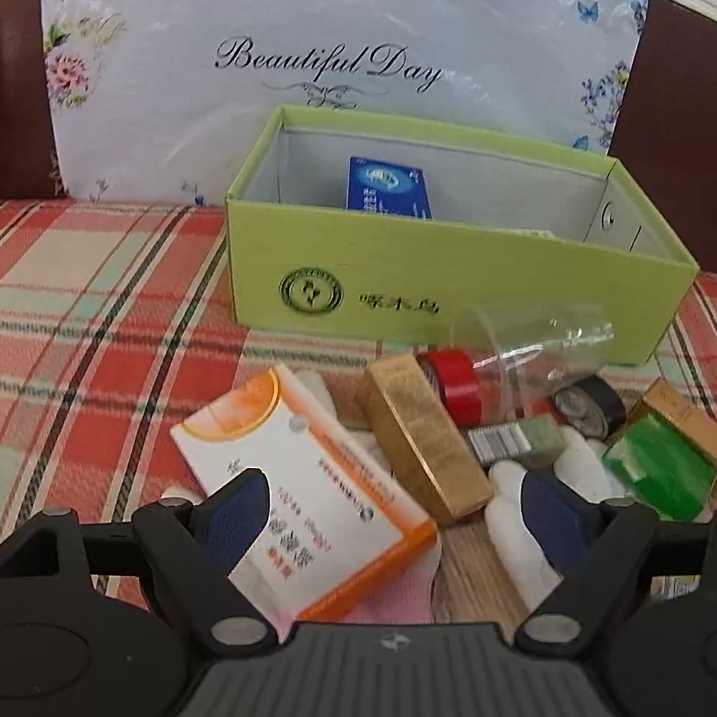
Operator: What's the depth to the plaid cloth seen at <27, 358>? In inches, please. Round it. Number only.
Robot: 10
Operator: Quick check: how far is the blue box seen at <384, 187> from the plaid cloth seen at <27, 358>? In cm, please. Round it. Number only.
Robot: 26
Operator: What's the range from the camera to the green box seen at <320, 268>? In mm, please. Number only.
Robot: 283
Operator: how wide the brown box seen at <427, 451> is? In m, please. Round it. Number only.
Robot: 0.03
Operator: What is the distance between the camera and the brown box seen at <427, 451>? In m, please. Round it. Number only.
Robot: 0.22
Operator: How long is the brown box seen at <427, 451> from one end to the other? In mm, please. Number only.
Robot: 80
